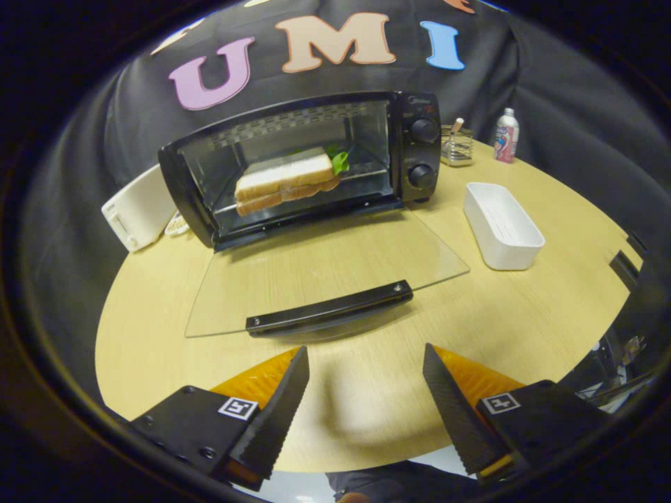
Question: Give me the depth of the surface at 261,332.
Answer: Roughly 6.8 in from the viewpoint.

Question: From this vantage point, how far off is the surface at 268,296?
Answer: It's about 9.6 in away.

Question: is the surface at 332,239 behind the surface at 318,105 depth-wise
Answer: yep

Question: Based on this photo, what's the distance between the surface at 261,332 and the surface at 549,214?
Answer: Best guess: 18.7 in.

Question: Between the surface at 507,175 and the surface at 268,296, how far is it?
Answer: approx 22.0 in

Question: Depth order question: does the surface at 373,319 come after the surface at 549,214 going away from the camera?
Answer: nope

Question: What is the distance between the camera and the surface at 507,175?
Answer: It's 15.5 in away.

